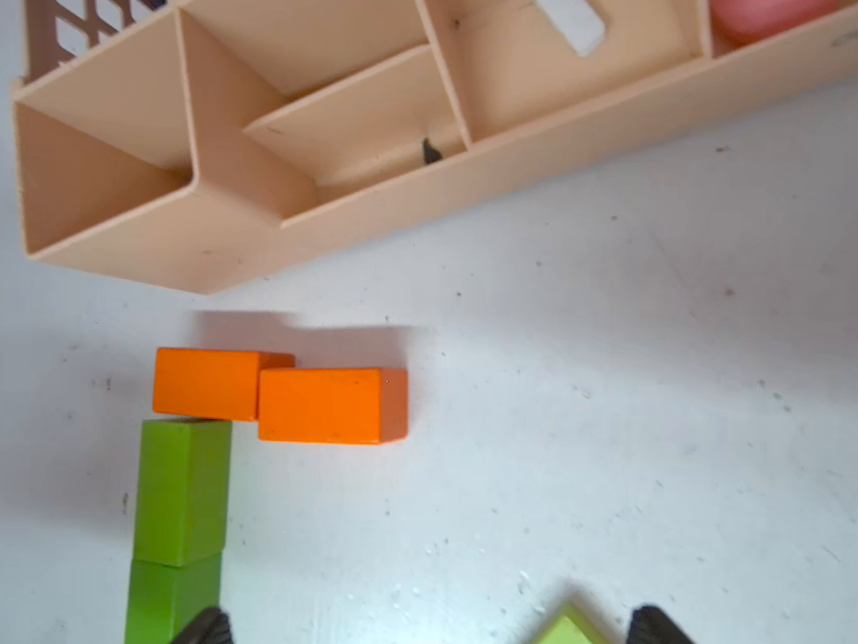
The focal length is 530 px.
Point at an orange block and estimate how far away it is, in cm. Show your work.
Position in the image: (315, 404)
Edges: (260, 406), (406, 406)
Span in the image = 406 - 260 = 146 px
Actual span ~ 6.4 cm
Depth = focal length * actual span / span in the image = 530 * 6.4 / 146 = 23.2 cm
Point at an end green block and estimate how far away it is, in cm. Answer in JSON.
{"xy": [172, 593], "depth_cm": 24.1}
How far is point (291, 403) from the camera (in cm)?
22.8
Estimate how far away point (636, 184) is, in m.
0.218
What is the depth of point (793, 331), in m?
0.195
